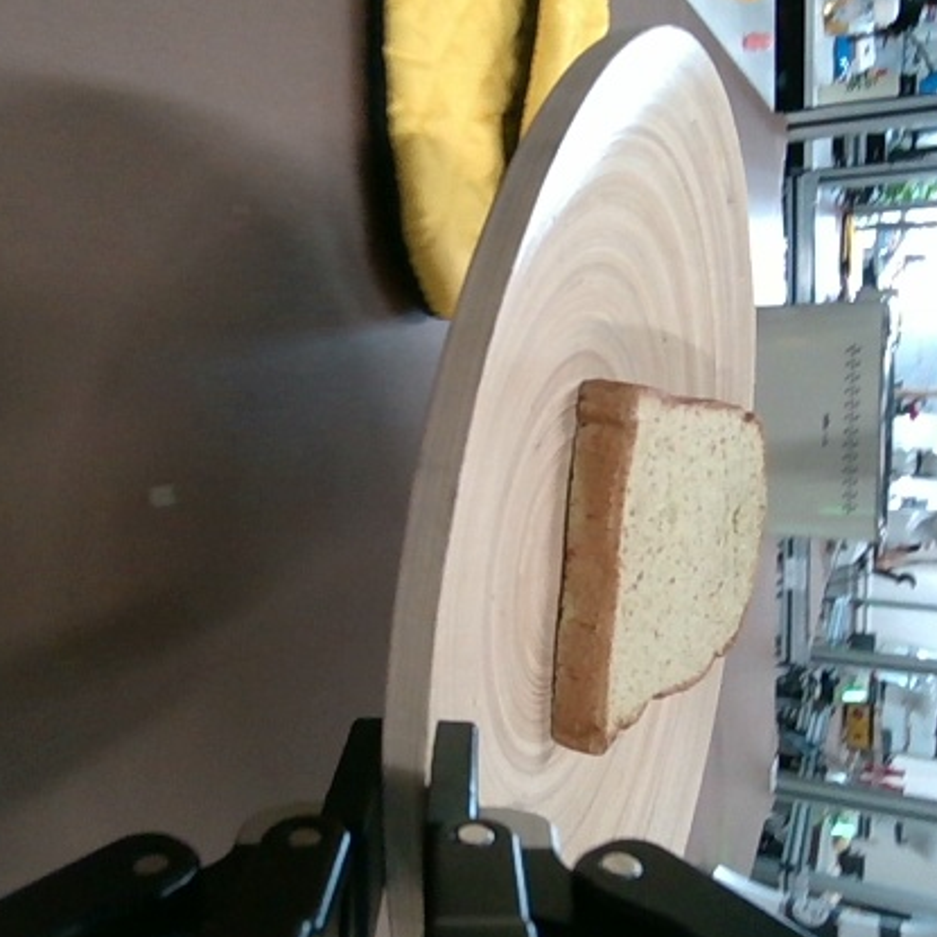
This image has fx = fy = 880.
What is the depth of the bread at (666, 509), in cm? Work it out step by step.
Physical span ≈ 9.6 cm
Endpoints: (649, 701), (676, 398)
Apparent span = √((676 - 649)² + (701 - 398)²) = 304 px
Depth = focal length × physical span / apparent span = 880 × 9.6 / 304 = 27.8 cm
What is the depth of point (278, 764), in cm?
29.5
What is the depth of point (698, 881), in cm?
10.9
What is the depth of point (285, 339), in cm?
29.2
